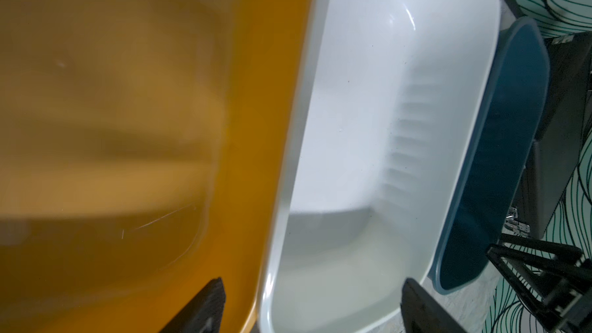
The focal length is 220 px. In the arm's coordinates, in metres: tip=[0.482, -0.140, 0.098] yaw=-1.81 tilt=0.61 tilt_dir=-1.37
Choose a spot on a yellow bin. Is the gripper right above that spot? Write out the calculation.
Yellow bin: at (150, 55)
Where the gripper would land: (254, 215)
Error right in the picture ~ -0.049 m
Error up in the picture ~ 0.094 m
Picture right, in the arm's axes = (cos(yaw), sin(yaw)) = (cos(-1.81), sin(-1.81)) = (-0.237, -0.972)
Picture up, in the arm's axes = (-sin(yaw), cos(yaw)) = (0.972, -0.237)
Move = error right * picture right + error up * picture up = -0.049 * (-0.237, -0.972) + 0.094 * (0.972, -0.237) = (0.103, 0.025) m
New position = tip + move = (0.482, -0.140) + (0.103, 0.025) = (0.585, -0.115) m
Length of the move = sqrt(0.103**2 + 0.025**2) = 0.106 m
Lined up (within 0.02 m)? 0.106 >= 0.02, so no
